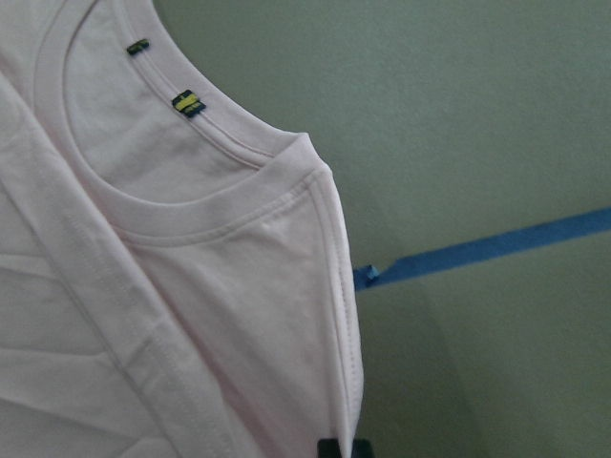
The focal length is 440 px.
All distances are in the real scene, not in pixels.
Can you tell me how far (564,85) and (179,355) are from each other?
0.728 ft

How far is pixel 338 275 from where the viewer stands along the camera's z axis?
18.5cm

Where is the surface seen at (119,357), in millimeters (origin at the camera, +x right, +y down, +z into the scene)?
(-82, 57, 194)

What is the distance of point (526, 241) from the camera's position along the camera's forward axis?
195mm

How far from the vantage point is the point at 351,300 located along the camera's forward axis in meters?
0.181

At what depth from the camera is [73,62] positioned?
24.2 cm

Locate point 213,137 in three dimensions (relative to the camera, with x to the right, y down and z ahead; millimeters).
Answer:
(-46, -45, 220)

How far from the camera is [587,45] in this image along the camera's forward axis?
22.2cm

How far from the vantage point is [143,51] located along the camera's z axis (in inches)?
9.45

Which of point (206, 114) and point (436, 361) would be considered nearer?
point (436, 361)

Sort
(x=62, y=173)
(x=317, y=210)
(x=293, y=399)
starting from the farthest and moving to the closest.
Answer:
(x=62, y=173)
(x=317, y=210)
(x=293, y=399)

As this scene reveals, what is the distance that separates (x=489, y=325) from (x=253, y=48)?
180 millimetres

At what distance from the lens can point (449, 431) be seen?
17.5 centimetres

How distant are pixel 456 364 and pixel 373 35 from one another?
0.167 metres

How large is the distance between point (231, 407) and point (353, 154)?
127mm

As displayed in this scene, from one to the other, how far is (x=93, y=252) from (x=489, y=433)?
18.9 cm

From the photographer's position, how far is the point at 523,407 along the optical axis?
17.6 centimetres

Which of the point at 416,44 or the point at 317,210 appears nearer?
the point at 317,210

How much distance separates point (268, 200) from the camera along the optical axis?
203 mm

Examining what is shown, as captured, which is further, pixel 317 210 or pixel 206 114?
pixel 206 114

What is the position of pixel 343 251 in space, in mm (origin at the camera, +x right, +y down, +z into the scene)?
(16, 10, 189)

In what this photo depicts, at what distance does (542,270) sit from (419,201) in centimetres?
6.0

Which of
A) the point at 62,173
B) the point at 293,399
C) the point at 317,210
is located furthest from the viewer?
the point at 62,173
